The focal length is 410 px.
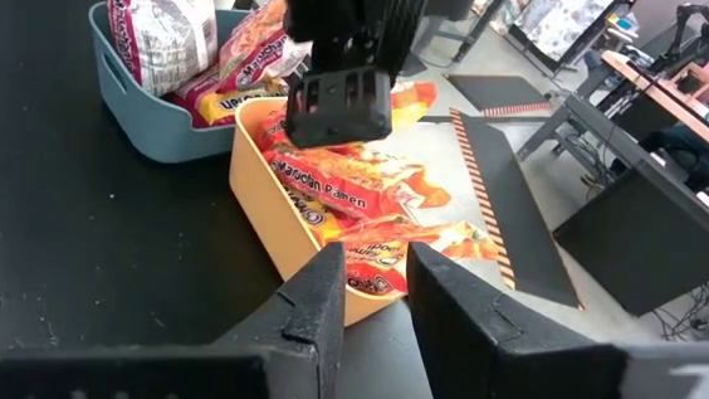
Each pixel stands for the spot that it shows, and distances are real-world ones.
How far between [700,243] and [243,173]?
7.427 ft

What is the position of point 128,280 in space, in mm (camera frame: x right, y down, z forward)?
(-159, 56, 283)

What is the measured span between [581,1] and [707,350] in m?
5.126

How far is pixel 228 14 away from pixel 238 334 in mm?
441

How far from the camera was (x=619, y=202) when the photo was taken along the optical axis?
205.8 cm

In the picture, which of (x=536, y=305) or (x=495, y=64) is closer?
(x=536, y=305)

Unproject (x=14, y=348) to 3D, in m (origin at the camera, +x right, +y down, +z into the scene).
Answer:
(-0.195, 0.085, 0.229)

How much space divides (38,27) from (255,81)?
0.235m

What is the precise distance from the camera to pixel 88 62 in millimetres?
400

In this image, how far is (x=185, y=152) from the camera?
34.9cm

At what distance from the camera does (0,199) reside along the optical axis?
0.276 meters

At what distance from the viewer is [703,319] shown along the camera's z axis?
2.417 meters

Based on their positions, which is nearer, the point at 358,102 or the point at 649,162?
the point at 358,102

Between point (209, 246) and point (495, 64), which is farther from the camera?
point (495, 64)

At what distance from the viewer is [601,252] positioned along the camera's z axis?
2.174m

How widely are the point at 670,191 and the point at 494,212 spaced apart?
2.602 ft

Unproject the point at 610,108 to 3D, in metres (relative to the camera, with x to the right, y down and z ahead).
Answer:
(1.686, -0.597, 2.705)

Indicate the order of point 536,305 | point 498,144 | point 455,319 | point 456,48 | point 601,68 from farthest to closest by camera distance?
point 456,48 > point 498,144 > point 601,68 > point 536,305 > point 455,319

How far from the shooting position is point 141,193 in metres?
0.332

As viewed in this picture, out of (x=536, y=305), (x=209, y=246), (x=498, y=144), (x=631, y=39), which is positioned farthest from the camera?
(x=631, y=39)

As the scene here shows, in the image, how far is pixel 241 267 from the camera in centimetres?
33.3

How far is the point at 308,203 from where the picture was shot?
317 millimetres

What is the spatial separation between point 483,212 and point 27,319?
82.12 inches
